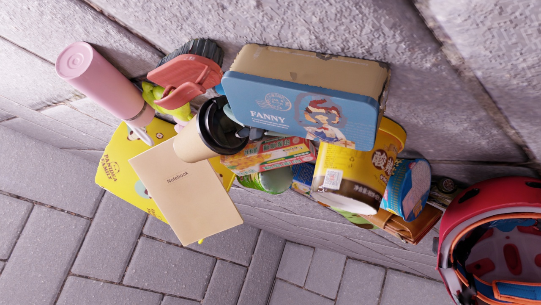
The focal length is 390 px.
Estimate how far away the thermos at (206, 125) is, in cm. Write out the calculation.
Edge pixels: (179, 157), (239, 124)
Physical size across the line of sight ~ 11.2 cm
Size in the image = sqrt((239 - 179)**2 + (157 - 124)**2) = 68 px
Depth = focal length * physical size / size in the image = 390 * 11.2 / 68 = 64.2 cm
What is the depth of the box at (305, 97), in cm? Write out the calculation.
Edge pixels: (220, 81), (385, 109)
Physical size across the line of sight ~ 18.3 cm
Size in the image = sqrt((385 - 220)**2 + (109 - 81)**2) = 167 px
Depth = focal length * physical size / size in the image = 390 * 18.3 / 167 = 42.7 cm
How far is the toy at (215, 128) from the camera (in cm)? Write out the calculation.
Edge pixels: (199, 109), (246, 144)
Physical size across the line of sight ~ 11.1 cm
Size in the image = sqrt((246 - 199)**2 + (144 - 109)**2) = 59 px
Depth = focal length * physical size / size in the image = 390 * 11.1 / 59 = 73.4 cm
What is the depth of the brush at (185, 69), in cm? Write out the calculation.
Edge pixels: (154, 101), (223, 57)
Physical size across the line of sight ~ 10.4 cm
Size in the image = sqrt((223 - 154)**2 + (101 - 57)**2) = 82 px
Depth = focal length * physical size / size in the image = 390 * 10.4 / 82 = 49.5 cm
